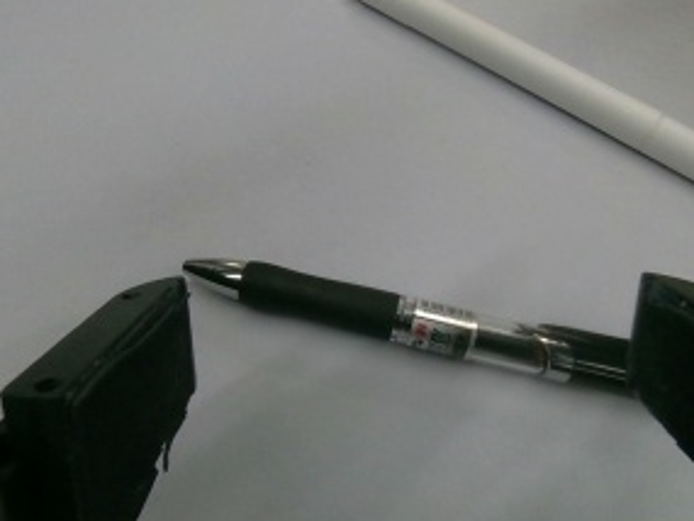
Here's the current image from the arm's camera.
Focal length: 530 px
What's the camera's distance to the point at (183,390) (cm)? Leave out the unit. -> 8.4
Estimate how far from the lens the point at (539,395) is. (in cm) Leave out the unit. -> 12.6
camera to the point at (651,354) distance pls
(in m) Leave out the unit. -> 0.087
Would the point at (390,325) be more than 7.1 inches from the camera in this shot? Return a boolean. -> false
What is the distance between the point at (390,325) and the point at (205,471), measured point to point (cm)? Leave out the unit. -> 5.3
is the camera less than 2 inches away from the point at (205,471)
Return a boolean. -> false
